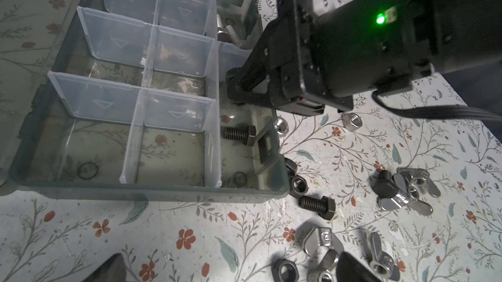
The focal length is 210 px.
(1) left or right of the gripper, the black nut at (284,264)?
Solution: right
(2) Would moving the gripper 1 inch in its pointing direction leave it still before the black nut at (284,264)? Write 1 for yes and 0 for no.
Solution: 1
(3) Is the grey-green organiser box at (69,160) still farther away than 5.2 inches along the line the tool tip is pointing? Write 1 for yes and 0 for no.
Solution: 0
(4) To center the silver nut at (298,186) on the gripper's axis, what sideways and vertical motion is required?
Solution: 3.2 inches to the right, then 2.5 inches down
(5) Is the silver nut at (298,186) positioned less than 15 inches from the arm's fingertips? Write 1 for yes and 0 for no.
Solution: 1
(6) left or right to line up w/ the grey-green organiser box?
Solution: left
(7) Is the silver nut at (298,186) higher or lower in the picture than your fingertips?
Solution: higher
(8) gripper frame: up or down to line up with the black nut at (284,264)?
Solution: down
